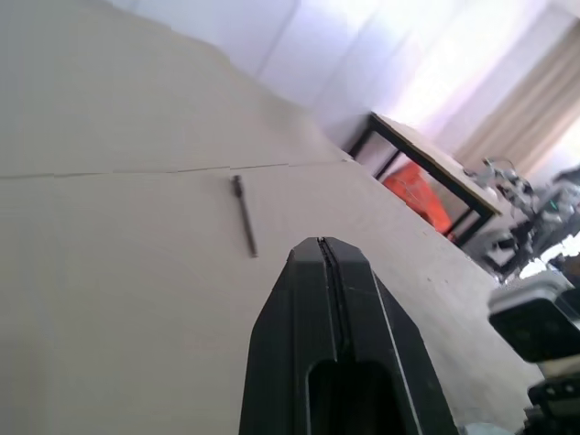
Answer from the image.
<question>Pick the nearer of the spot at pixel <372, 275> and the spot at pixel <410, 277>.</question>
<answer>spot at pixel <372, 275></answer>
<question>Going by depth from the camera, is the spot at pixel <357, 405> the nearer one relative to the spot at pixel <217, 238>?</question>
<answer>yep</answer>
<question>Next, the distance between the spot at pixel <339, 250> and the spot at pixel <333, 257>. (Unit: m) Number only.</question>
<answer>0.004</answer>
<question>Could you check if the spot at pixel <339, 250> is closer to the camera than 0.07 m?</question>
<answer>nope</answer>
